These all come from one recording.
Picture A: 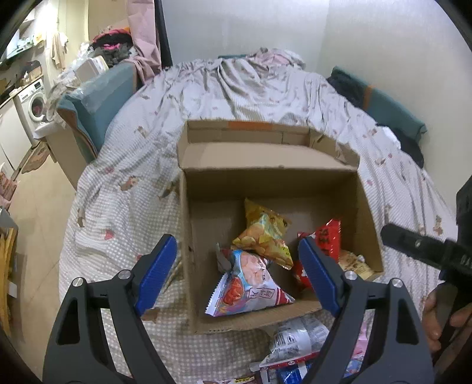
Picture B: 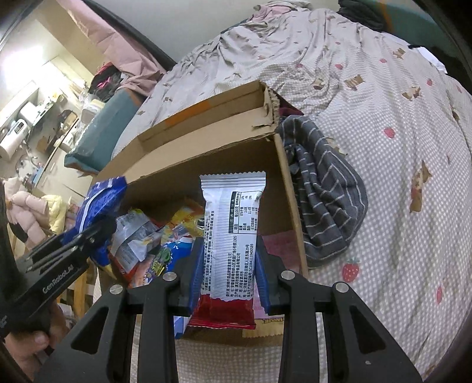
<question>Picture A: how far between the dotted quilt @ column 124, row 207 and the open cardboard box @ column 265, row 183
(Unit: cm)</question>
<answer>~27.2 centimeters</answer>
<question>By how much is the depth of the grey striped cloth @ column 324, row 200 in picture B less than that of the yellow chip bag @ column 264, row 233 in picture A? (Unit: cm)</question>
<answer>3.7 centimeters</answer>
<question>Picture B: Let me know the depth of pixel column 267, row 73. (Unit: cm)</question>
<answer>~39.3 centimeters</answer>
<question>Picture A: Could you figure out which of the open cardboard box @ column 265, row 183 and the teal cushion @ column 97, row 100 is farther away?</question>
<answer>the teal cushion</answer>
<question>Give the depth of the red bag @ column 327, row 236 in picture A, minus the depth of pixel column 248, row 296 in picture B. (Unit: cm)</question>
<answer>12.4 centimeters</answer>
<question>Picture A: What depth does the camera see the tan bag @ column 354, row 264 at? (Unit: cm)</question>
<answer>~23.1 centimeters</answer>
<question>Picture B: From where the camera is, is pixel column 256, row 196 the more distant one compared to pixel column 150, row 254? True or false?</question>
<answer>false</answer>
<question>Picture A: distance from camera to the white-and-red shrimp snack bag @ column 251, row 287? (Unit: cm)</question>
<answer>~18.3 centimeters</answer>
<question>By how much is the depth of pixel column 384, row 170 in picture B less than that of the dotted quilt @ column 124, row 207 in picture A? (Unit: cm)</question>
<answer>12.9 centimeters</answer>
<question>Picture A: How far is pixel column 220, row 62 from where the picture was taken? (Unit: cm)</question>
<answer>~103.3 centimeters</answer>
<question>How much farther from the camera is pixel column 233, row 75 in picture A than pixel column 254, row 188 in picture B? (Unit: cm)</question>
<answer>80.7 centimeters</answer>
